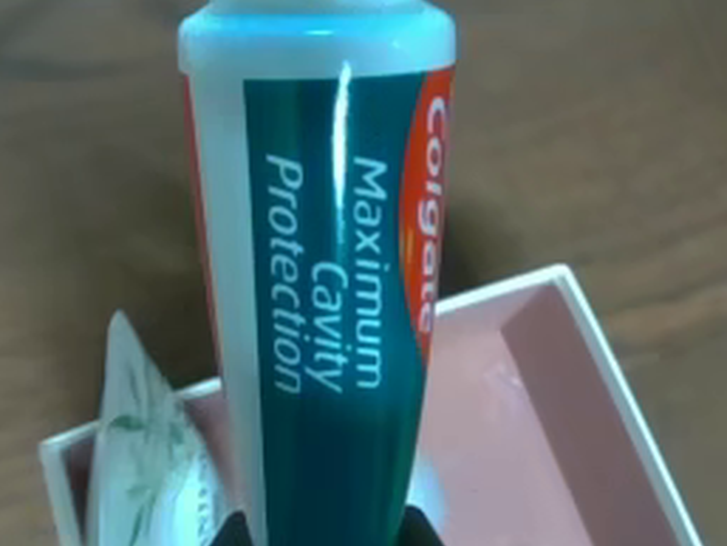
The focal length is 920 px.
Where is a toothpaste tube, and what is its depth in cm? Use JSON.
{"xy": [318, 43], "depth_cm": 6.0}
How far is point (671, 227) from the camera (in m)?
0.435
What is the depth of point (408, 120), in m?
0.062
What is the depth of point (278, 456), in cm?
6.9
